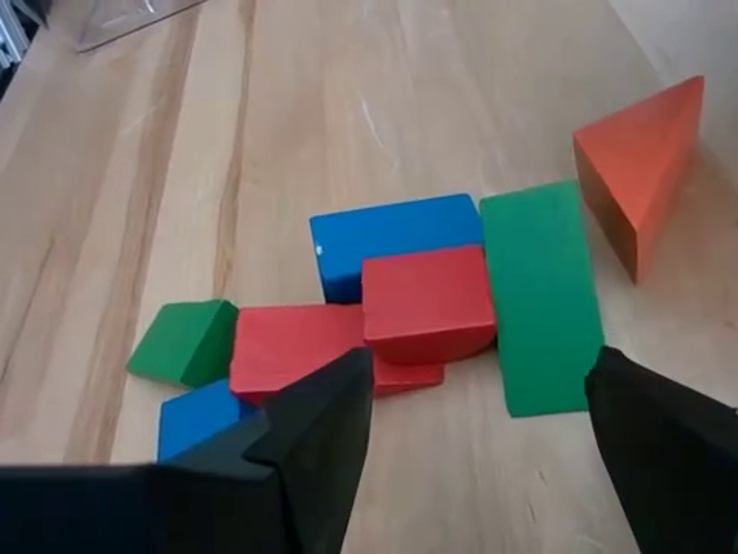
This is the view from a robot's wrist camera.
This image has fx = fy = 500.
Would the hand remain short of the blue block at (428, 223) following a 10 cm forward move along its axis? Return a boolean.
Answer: False
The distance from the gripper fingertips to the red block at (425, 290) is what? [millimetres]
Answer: Approx. 45 mm.
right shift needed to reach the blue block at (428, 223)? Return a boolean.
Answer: False
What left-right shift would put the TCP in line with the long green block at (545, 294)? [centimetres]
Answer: Right 2.0 cm.
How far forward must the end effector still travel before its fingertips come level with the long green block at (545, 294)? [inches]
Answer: Approx. 1.5 in.
